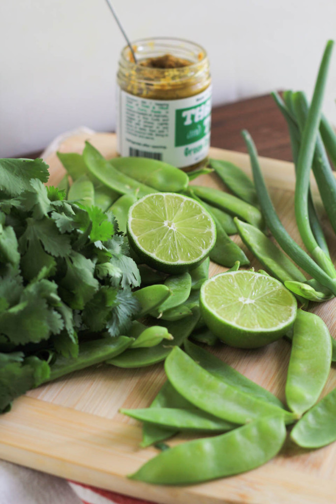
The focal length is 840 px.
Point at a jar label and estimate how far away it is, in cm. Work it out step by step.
Position in the image: (165, 127)
Endpoints: (117, 124), (209, 130)
Size in pixels = √((209 − 117)² + (130 − 124)²) = 92 px
Real size ≈ 6.3 cm
Depth = focal length × real size / size in pixels = 840 × 6.3 / 92 = 57.5 cm
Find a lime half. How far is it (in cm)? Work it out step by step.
Position in the image: (247, 308)
Endpoints: (200, 299), (294, 317)
Size in pixels = √((294 − 200)² + (317 − 299)²) = 96 px
Real size ≈ 5.2 cm
Depth = focal length × real size / size in pixels = 840 × 5.2 / 96 = 45.5 cm
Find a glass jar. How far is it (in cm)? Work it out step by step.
Position in the image: (165, 102)
Endpoints: (159, 38), (170, 164)
Size in pixels = √((170 − 159)² + (164 − 38)²) = 126 px
Real size ≈ 8.5 cm
Depth = focal length × real size / size in pixels = 840 × 8.5 / 126 = 56.7 cm
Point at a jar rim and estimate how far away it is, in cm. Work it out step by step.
Position in the image: (164, 40)
Endpoints: (121, 51), (207, 54)
Size in pixels = √((207 − 121)² + (54 − 51)²) = 86 px
Real size ≈ 5.9 cm
Depth = focal length × real size / size in pixels = 840 × 5.9 / 86 = 57.6 cm
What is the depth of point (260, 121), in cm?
69.0
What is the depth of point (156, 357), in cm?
44.9
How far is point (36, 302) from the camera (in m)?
0.425
